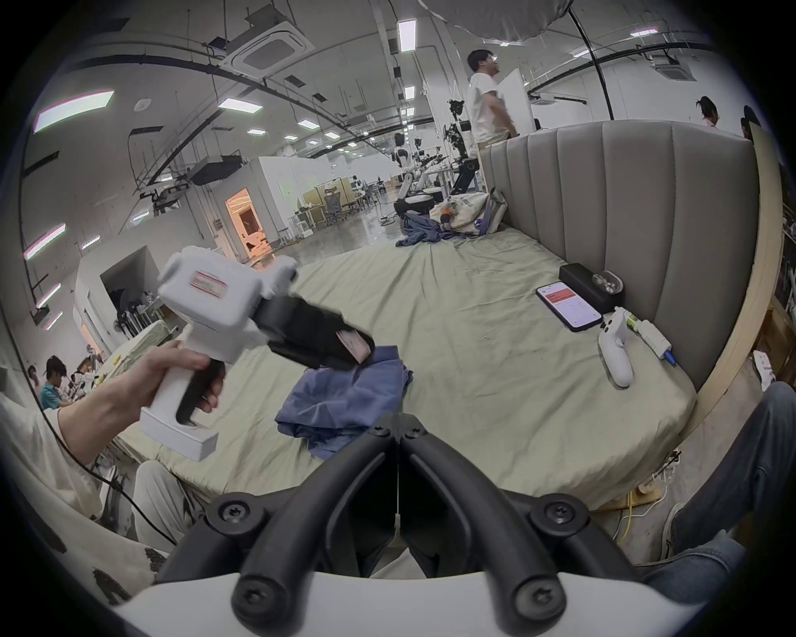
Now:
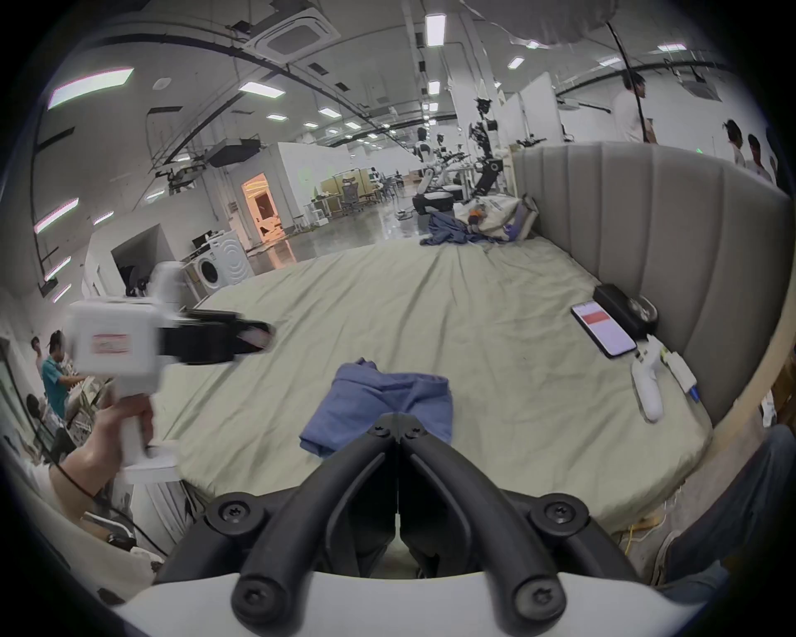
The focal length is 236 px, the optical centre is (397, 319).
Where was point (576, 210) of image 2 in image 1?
[538, 198]
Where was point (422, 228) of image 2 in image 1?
[402, 231]
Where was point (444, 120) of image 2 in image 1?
[422, 124]
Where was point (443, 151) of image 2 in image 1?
[421, 154]
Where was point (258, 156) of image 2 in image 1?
[239, 172]
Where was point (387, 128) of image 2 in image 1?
[366, 136]
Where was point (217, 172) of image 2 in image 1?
[200, 190]
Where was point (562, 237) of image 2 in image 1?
[530, 226]
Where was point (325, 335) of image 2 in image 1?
hidden
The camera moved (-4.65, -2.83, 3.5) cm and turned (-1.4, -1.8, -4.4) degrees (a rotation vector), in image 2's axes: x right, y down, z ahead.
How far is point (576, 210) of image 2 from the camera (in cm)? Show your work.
In image 1: (538, 198)
Lens distortion: too large to triangulate
Estimated depth: about 49.3 cm
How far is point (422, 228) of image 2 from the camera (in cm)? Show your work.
In image 1: (402, 231)
Lens distortion: small
Corrected for the turn = (402, 231) rotated by (1.4, 1.8, 4.4) degrees = (417, 225)
Shift in x = 417 - 422 = -5 px, too small to triangulate
Estimated depth: about 322.9 cm
